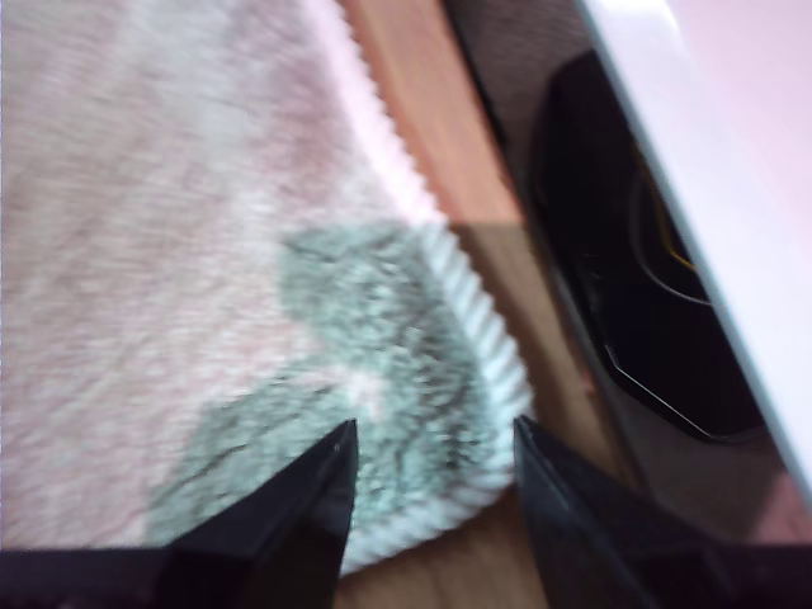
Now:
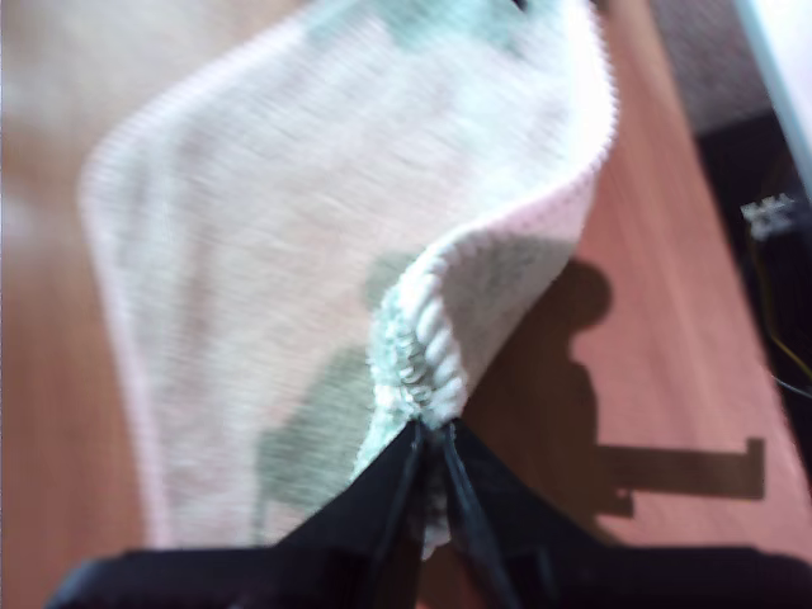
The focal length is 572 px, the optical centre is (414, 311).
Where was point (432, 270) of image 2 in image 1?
moved
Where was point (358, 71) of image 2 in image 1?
out of view
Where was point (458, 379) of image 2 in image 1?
moved
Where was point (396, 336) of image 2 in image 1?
moved
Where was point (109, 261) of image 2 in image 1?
out of view
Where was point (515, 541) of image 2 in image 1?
on the gripper
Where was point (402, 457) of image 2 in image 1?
on the gripper
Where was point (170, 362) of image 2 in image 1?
out of view
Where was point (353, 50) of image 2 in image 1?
out of view
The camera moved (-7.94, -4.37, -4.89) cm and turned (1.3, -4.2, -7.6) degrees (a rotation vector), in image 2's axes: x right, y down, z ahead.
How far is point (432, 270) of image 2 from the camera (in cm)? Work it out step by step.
In image 1: it moved, so can't triangulate
Depth by eye: about 13.4 cm
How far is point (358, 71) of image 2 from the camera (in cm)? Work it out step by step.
In image 1: out of view, so can't triangulate
Depth by eye: about 26.4 cm
